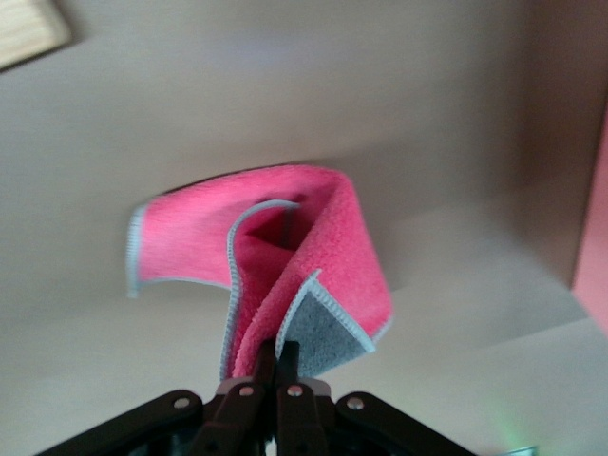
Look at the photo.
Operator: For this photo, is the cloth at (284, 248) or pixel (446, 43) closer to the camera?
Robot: pixel (446, 43)
